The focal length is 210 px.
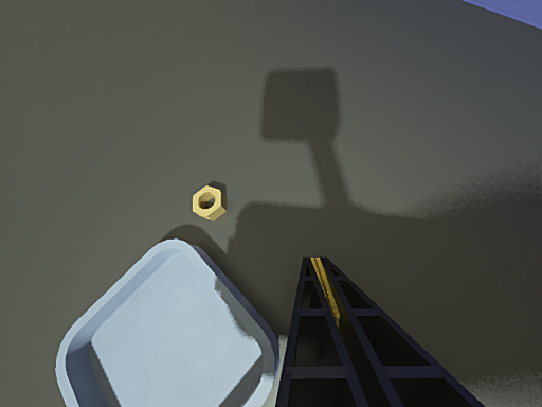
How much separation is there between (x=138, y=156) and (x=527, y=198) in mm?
261

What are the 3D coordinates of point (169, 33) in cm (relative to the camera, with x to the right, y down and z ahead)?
(-11.4, -19.2, 24.0)

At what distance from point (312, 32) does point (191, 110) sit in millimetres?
134

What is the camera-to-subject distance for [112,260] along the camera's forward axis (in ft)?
0.48

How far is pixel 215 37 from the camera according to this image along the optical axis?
222mm

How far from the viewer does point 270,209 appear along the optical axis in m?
0.14

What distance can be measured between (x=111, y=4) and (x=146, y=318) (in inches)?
16.12

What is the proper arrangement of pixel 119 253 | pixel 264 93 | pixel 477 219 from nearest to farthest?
pixel 477 219
pixel 119 253
pixel 264 93

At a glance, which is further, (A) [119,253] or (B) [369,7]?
(B) [369,7]

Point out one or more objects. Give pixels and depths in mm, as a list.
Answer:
- tray (169,339): 117 mm
- nut (204,198): 146 mm

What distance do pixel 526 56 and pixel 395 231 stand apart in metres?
0.16

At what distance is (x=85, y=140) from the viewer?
19.7cm

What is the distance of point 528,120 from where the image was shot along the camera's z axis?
0.429 ft

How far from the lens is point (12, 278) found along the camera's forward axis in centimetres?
15.5

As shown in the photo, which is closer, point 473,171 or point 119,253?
point 473,171

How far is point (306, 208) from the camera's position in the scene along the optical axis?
135mm

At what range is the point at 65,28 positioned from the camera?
292mm

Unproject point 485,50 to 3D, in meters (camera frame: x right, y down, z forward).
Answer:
(0.157, -0.112, 0.156)
